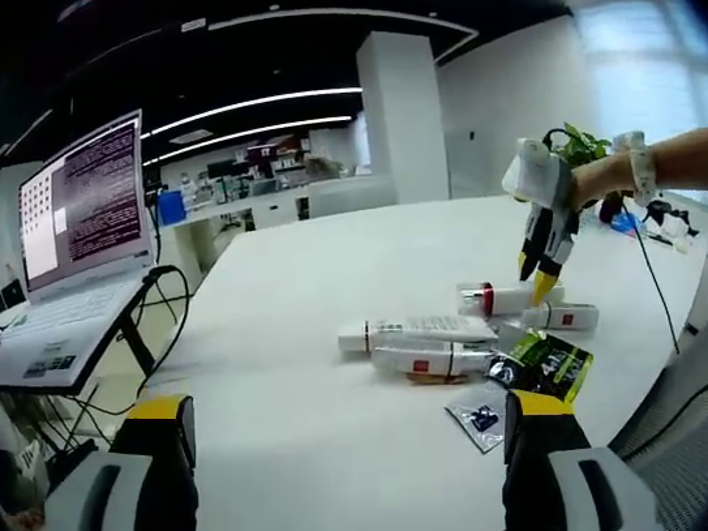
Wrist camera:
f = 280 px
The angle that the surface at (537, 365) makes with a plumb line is 87°.
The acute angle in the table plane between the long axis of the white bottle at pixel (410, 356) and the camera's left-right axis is 14°.
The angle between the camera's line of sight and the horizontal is 21°.
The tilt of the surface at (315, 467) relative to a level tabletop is 0°.
